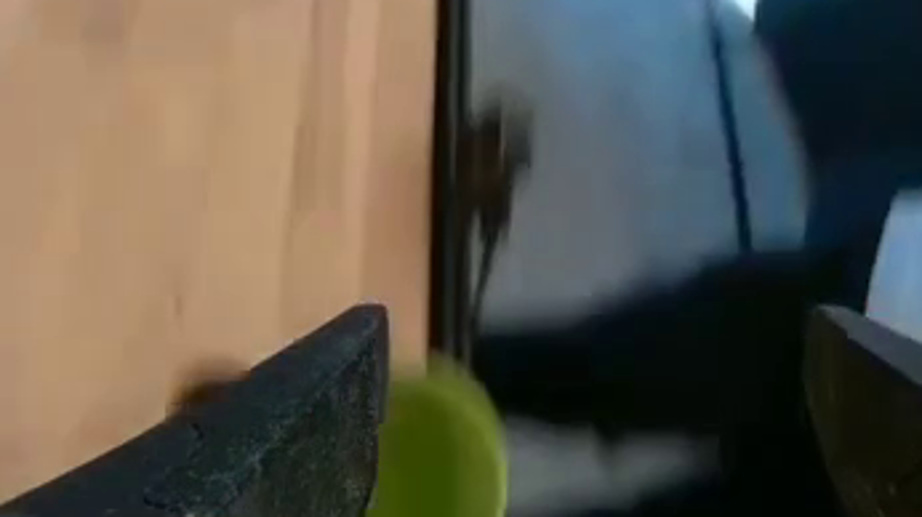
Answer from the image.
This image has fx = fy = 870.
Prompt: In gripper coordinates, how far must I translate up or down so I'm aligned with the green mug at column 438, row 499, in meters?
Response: You'd move 0.200 meters down.

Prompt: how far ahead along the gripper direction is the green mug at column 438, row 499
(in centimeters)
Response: The green mug at column 438, row 499: 20.9 centimeters.

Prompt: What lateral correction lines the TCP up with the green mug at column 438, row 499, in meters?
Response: For the green mug at column 438, row 499: 0.044 meters left.

